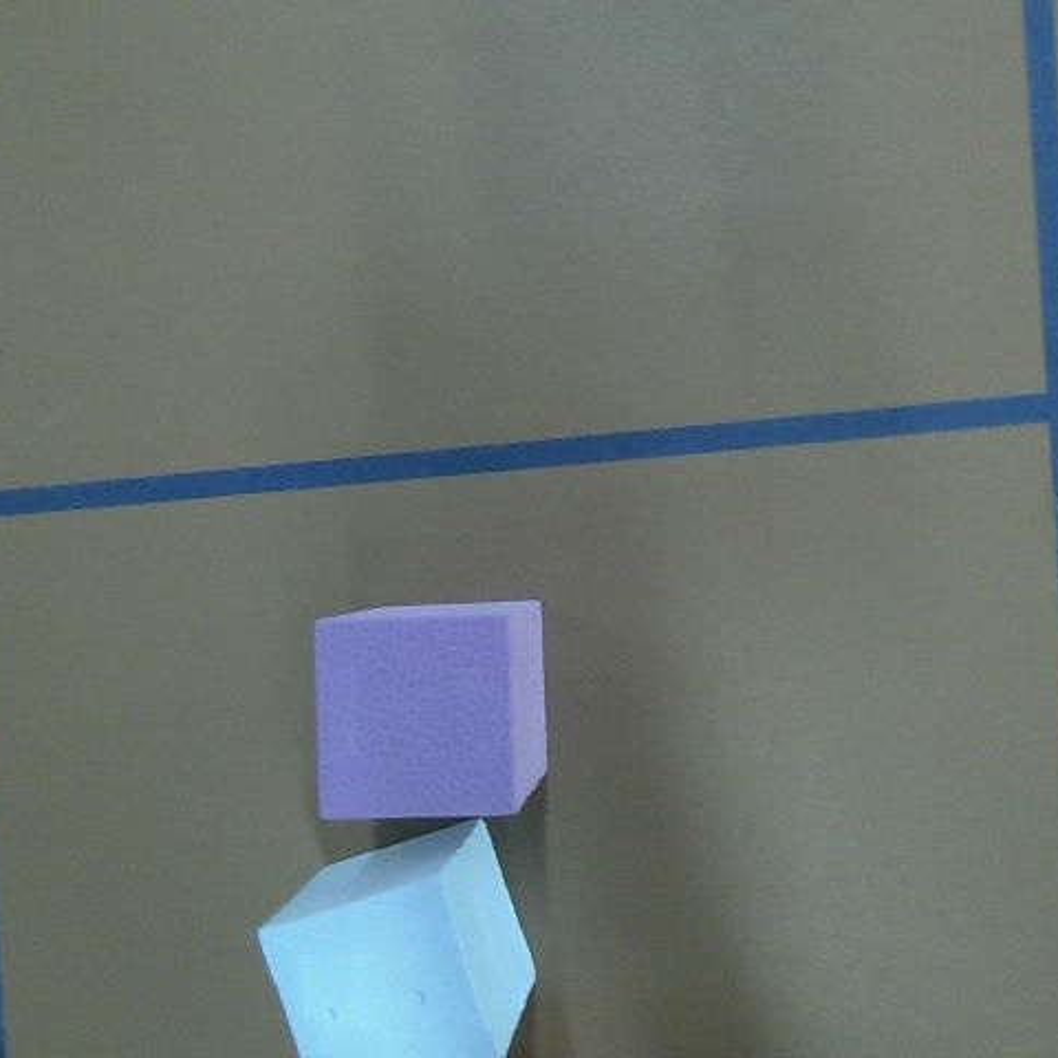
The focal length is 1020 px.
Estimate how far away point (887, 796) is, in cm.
35.0
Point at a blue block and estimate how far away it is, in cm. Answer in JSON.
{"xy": [395, 957], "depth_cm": 30.7}
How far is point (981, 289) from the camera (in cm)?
34.5
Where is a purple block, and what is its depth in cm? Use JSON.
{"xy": [430, 693], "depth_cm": 30.4}
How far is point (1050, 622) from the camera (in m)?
0.344
